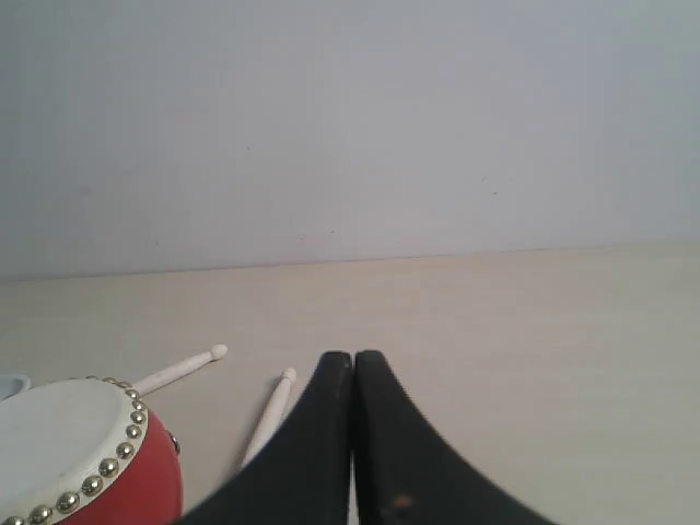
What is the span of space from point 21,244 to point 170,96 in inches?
11.98

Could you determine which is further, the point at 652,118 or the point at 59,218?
the point at 59,218

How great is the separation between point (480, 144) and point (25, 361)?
538 millimetres

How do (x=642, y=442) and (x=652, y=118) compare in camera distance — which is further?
(x=652, y=118)

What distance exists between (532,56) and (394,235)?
25.4cm

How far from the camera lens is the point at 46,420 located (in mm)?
299

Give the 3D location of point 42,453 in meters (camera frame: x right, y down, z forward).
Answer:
(-0.154, 0.106, 0.274)

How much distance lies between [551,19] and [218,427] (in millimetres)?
500

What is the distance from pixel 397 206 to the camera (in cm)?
65.7

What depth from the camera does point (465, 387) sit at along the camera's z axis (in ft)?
1.464

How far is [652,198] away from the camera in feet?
2.068

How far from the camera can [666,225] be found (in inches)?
25.39

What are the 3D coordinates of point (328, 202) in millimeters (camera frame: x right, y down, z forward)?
(-24, -49, 661)

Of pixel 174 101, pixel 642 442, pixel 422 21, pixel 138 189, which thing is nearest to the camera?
pixel 642 442

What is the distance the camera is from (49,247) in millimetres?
721

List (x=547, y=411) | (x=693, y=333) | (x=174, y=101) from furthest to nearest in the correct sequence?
(x=174, y=101) > (x=693, y=333) > (x=547, y=411)

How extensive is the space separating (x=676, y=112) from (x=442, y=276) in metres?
0.304

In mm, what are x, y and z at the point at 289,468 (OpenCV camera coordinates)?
(-8, 30, 72)

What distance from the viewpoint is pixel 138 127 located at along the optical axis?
0.635m

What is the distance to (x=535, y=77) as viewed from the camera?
578 mm

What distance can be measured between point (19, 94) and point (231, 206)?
0.881ft

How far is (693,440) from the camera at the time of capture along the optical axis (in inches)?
14.64

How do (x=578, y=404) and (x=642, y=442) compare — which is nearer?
(x=642, y=442)
